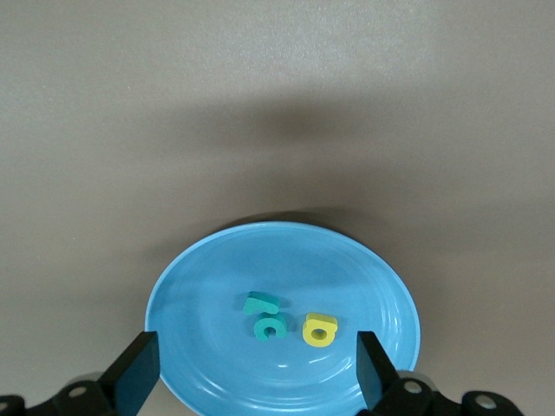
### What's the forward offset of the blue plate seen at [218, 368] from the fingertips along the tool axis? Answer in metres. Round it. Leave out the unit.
0.10

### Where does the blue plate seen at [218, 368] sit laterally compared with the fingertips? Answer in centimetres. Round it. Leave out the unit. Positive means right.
-4

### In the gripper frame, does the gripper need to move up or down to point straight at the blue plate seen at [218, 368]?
down

